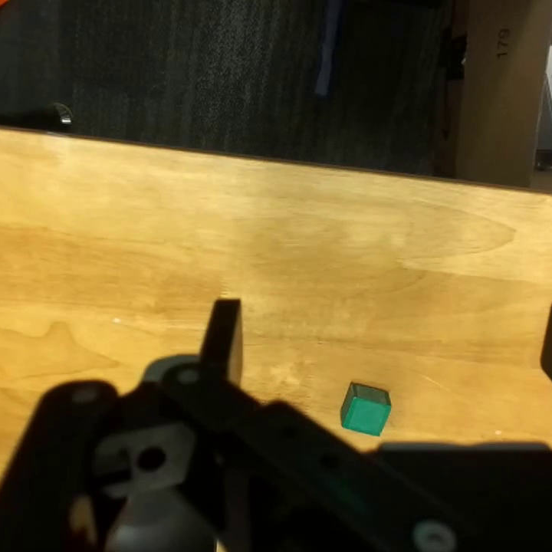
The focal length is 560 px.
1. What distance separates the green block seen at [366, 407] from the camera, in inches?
18.8 inches
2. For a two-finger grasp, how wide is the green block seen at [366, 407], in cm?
3.9 centimeters
